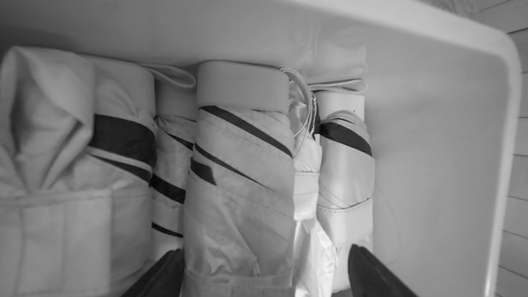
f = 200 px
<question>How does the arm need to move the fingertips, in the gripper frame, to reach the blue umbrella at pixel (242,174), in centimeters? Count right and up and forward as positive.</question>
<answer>(-1.0, 3.6, 1.0)</answer>
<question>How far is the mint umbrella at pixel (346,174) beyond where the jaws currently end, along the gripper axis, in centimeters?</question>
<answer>6.1</answer>
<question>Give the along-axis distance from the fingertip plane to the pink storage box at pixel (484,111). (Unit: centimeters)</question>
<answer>5.0</answer>
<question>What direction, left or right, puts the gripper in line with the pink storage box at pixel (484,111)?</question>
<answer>right</answer>
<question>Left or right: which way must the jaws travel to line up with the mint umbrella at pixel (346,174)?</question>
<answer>right</answer>
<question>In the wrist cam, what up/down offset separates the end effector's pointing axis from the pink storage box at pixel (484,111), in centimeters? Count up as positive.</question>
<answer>4.8</answer>
